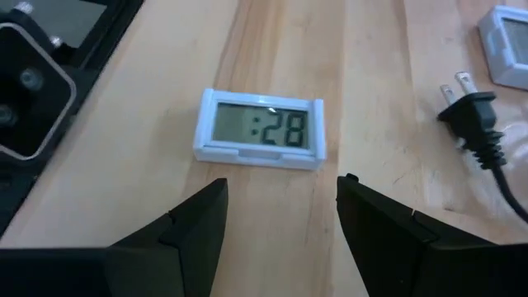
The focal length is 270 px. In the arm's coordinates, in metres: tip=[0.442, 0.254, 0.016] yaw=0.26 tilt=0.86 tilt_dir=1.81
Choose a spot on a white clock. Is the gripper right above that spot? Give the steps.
White clock: pixel (260, 129)
Where the gripper would land: (284, 210)
Error right in the image ≈ -0.012 m
Error up in the image ≈ 0.036 m
Image right, in the arm's axes = (cos(yaw), sin(yaw)) = (cos(0.26), sin(0.26)) = (0.966, 0.257)
Image up, in the arm's axes = (-sin(yaw), cos(yaw)) = (-0.257, 0.966)
Move = error right × image right + error up × image up = -0.012 × (0.966, 0.257) + 0.036 × (-0.257, 0.966) = (-0.021, 0.032) m
Goal = tip + move = (0.442, 0.254) + (-0.021, 0.032) = (0.421, 0.286) m
Distance to move = √((-0.021)² + 0.032²) = 0.038 m
Lined up (within 0.02 m)? 0.038 ≥ 0.02, so no
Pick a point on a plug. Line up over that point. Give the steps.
Plug: pixel (470, 111)
Where the gripper would land: (284, 210)
Error right in the image ≈ 0.099 m
Error up in the image ≈ 0.049 m
Image right, in the arm's axes = (cos(yaw), sin(yaw)) = (cos(0.26), sin(0.26)) = (0.966, 0.257)
Image up, in the arm's axes = (-sin(yaw), cos(yaw)) = (-0.257, 0.966)
Move = error right × image right + error up × image up = 0.099 × (0.966, 0.257) + 0.049 × (-0.257, 0.966) = (0.083, 0.073) m
Goal = tip + move = (0.442, 0.254) + (0.083, 0.073) = (0.525, 0.327) m
Distance to move = √(0.083² + 0.073²) = 0.111 m
Lined up before moving (within 0.02 m)? 0.111 ≥ 0.02, so no
